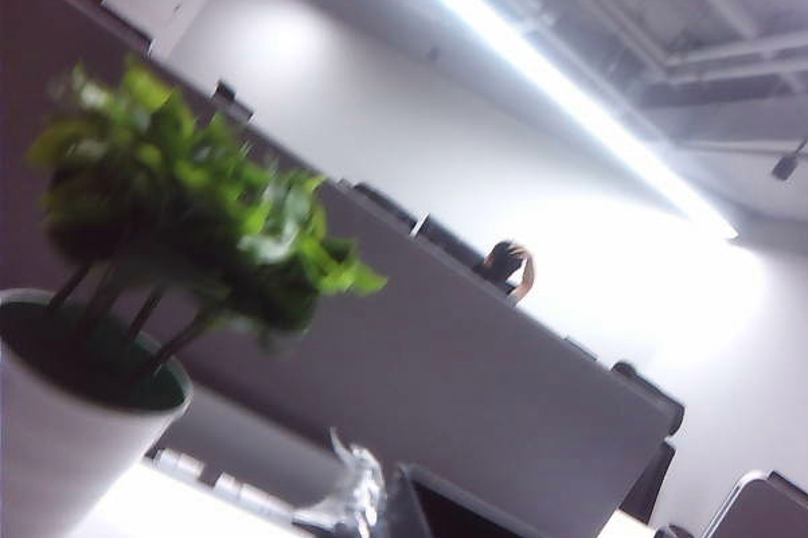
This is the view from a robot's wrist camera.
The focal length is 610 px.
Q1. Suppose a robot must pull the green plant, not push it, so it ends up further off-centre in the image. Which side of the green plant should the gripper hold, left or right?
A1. left

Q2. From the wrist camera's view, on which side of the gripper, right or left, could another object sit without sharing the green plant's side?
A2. right

